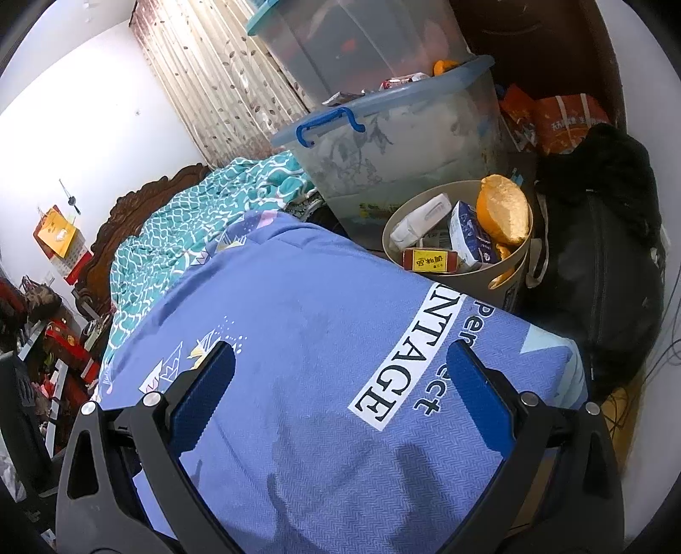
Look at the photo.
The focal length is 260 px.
**Question:** Estimate the extra distance from the camera to point (239, 141) compared with point (232, 66).
**Answer:** 54.8 cm

**Question:** Which has more distance from the camera: point (276, 182) or point (375, 79)?
**Answer:** point (276, 182)

**Question:** I'd like the distance from the camera to point (181, 211).
**Answer:** 182.0 cm

**Question:** Estimate how far from the lens point (193, 145) is.
**Answer:** 208.2 cm

**Question:** Compute the depth of point (390, 153) in camera coordinates.
**Answer:** 42.8 cm

**Question:** Distance from point (232, 66) to point (239, 141)?
**Answer:** 62.8 cm

